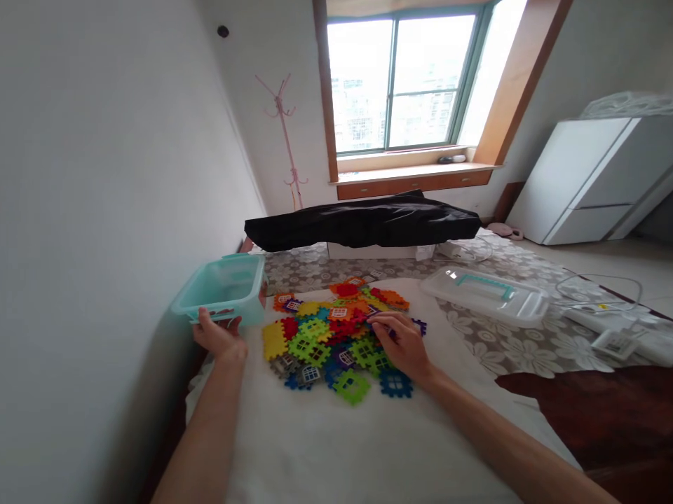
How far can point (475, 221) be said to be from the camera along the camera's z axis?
0.656m

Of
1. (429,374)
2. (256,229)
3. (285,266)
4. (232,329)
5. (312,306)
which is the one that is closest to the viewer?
(429,374)

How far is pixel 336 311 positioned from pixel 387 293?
0.168 metres

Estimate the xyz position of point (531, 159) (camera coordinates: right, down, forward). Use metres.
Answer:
(1.771, -1.121, 2.137)

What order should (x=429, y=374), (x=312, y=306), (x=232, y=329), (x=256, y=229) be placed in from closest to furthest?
1. (x=429, y=374)
2. (x=232, y=329)
3. (x=312, y=306)
4. (x=256, y=229)

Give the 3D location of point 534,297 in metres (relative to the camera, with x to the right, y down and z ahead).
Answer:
(0.459, 0.141, 0.557)

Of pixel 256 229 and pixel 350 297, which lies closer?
pixel 350 297

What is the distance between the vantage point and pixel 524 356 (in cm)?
45.9

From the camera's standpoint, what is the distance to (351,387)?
1.304 feet

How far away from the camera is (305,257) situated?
2.663ft

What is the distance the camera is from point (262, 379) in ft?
1.345

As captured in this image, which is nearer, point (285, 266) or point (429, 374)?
point (429, 374)

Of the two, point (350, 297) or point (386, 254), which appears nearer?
point (350, 297)

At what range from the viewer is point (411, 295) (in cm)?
60.0

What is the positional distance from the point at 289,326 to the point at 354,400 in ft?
0.689

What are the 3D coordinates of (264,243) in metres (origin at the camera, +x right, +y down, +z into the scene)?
(-0.238, -0.039, 0.709)

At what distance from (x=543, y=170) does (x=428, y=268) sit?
7.108ft

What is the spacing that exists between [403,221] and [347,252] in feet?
0.807

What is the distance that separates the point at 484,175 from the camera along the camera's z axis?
2.247 m

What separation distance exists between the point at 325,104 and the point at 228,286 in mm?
1686

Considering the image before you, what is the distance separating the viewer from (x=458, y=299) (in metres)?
0.581

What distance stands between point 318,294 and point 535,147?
2.626m

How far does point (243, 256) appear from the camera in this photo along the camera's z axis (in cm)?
65.5
